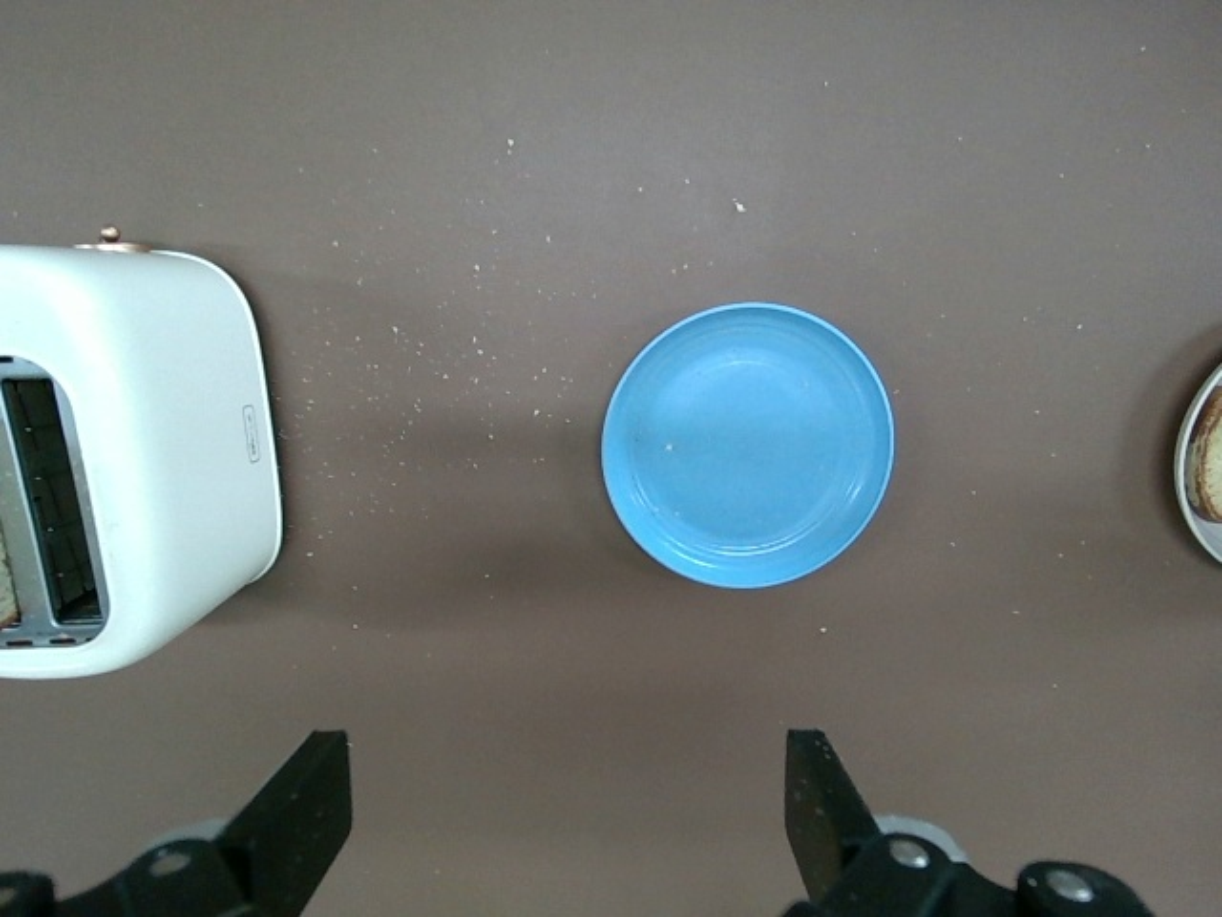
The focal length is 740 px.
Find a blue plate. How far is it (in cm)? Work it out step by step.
Position in the image: (749, 430)
Edge pixels: (602, 445), (892, 445)
Apparent size = 892 - 602 = 290 px
Real size ≈ 19.8 cm
Depth = focal length × real size / apparent size = 740 × 19.8 / 290 = 50.5 cm
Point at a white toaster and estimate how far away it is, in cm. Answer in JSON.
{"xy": [138, 447], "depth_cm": 36.7}
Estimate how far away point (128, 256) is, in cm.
40.8
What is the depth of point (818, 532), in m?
0.526
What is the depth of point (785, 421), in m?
0.513
